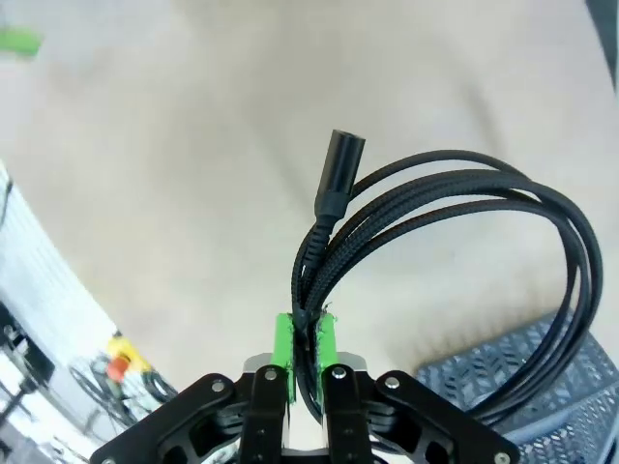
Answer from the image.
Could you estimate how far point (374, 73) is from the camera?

23.0 cm

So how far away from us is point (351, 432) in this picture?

8.0 cm

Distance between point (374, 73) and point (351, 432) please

22.9 cm

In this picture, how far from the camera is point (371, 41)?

21.9 cm

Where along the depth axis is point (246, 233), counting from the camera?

30.4 cm

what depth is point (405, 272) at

30.2 cm

